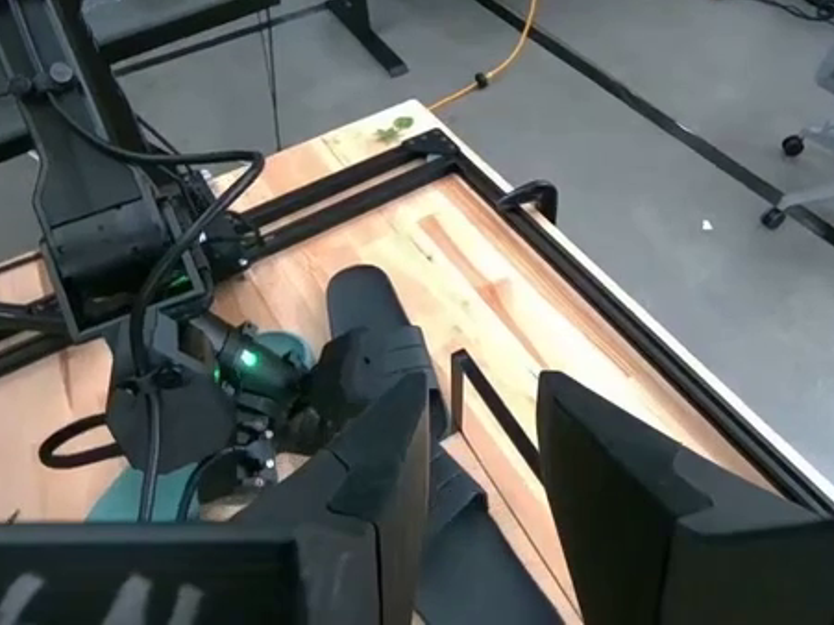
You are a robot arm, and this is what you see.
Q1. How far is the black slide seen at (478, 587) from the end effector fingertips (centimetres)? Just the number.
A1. 37.8

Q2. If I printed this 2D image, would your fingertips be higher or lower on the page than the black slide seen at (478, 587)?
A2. higher

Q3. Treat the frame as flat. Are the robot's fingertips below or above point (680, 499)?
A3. above

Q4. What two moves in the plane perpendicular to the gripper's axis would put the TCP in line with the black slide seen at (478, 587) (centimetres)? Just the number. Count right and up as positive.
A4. 2.1, -29.5

